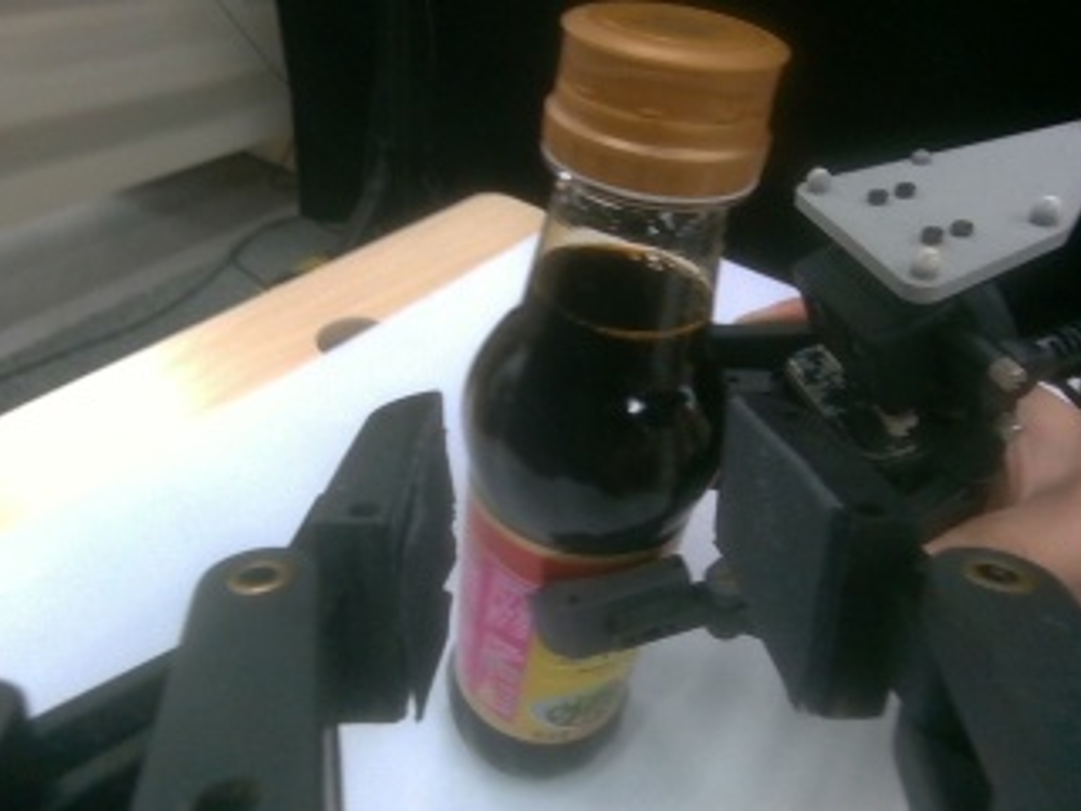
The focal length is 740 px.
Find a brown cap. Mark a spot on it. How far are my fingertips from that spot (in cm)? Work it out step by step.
Where the fingertips would meet: at (576, 454), depth ≈ 11.4 cm
Brown cap: at (660, 99), depth ≈ 11.9 cm
Forward = object depth - fingertip depth = 11.9 - 11.4 = 0.5 cm
Right of the fingertips ≈ 1.4 cm
Down from the fingertips ≈ -5.7 cm
Straight-line distance = √(forward² + right² + down²) = √(0.5² + 1.4² + (-5.7)²) = 5.9 cm
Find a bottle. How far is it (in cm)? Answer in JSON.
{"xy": [596, 380], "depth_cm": 15.4}
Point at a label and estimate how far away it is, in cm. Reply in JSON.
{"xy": [545, 697], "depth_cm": 21.5}
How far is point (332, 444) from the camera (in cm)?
37.9
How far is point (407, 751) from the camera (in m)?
0.264
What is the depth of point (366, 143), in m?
1.461
